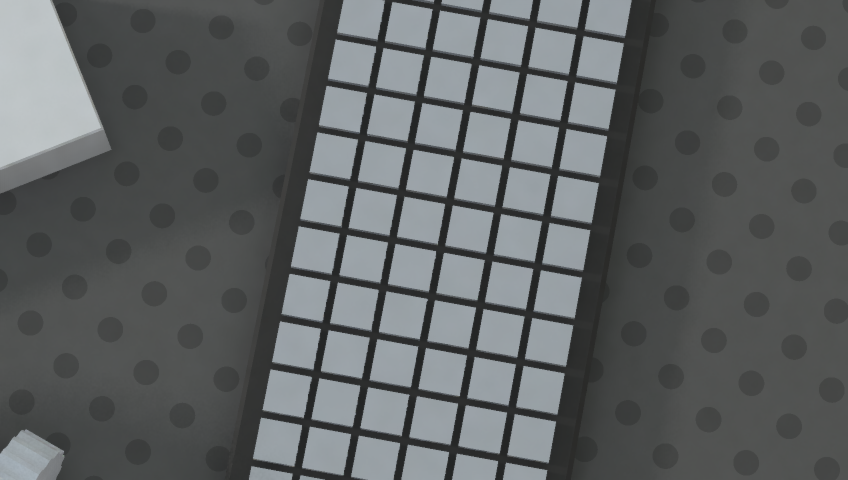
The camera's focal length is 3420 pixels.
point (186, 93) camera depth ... 135 cm
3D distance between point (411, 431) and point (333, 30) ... 16 cm
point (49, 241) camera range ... 134 cm
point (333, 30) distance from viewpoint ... 134 cm
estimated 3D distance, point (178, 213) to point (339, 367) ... 9 cm
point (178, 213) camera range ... 134 cm
